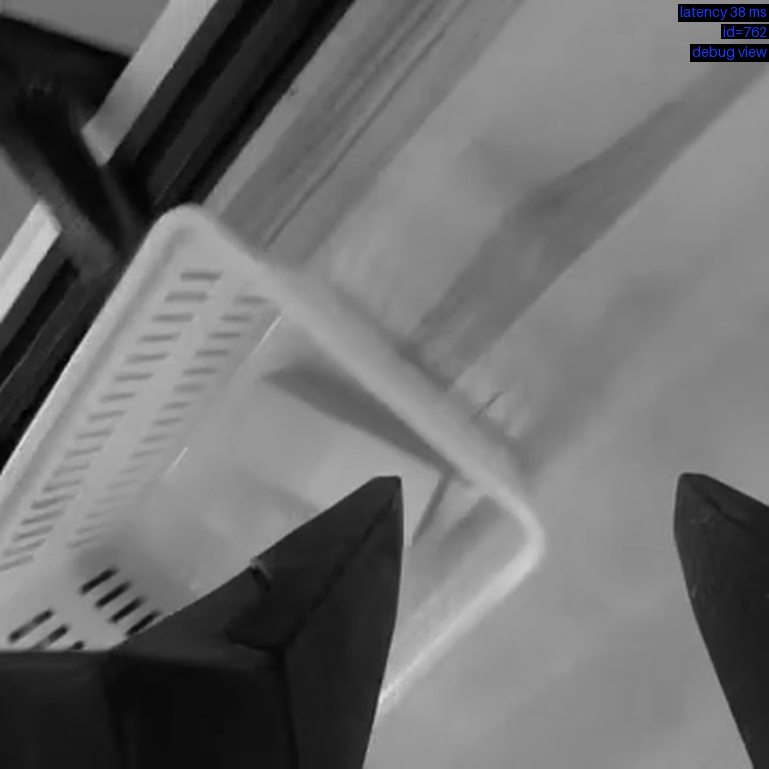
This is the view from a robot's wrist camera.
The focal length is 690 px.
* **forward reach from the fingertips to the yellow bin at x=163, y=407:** 10 cm.
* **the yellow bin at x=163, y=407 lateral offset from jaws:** Left: 11 cm.
